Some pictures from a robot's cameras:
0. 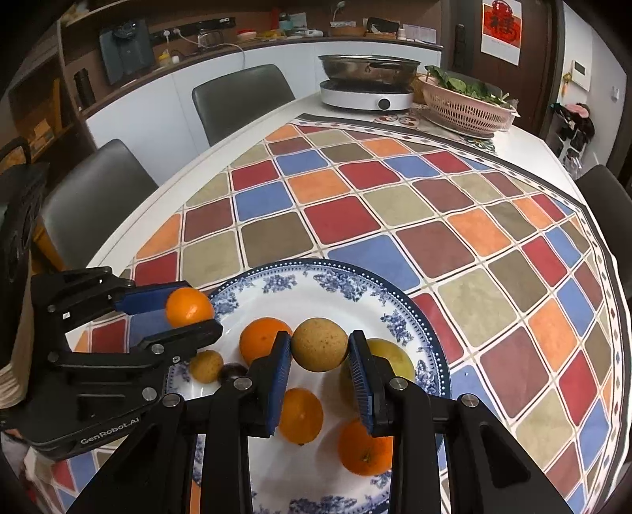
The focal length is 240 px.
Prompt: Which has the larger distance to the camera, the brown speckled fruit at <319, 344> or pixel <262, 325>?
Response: pixel <262, 325>

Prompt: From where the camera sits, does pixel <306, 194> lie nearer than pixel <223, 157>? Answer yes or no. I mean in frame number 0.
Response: Yes

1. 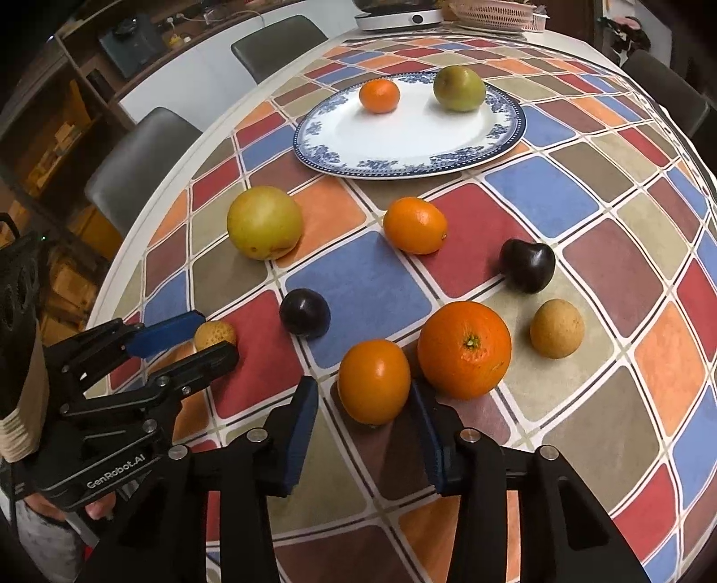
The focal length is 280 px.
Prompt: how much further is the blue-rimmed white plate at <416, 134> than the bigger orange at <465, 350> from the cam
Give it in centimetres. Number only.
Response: 10

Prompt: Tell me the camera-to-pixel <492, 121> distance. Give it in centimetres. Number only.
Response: 18

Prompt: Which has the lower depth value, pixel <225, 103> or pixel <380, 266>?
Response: pixel <380, 266>

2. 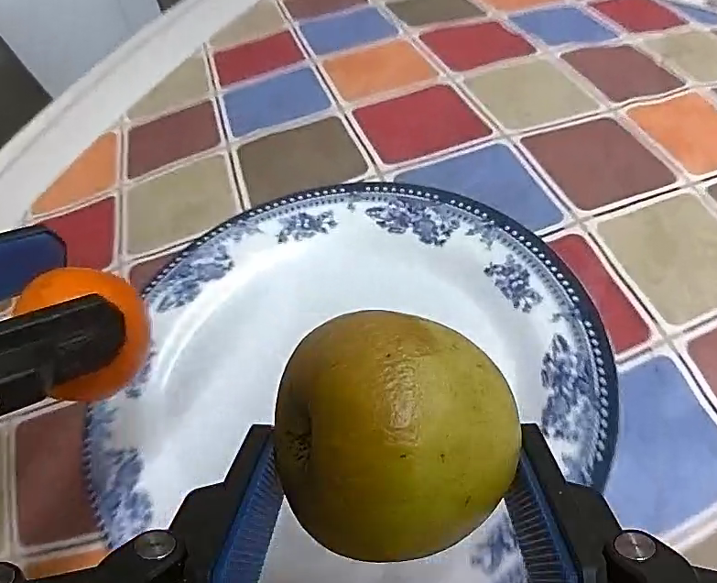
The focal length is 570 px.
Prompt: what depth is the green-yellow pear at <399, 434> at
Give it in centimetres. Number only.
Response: 9

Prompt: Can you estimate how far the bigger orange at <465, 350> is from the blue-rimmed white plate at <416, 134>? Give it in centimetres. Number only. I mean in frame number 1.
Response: 19

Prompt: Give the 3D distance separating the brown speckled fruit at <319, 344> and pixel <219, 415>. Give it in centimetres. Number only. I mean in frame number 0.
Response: 5

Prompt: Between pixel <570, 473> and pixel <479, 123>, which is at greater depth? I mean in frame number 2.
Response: pixel <479, 123>

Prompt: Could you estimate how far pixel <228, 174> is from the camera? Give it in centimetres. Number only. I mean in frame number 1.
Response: 26

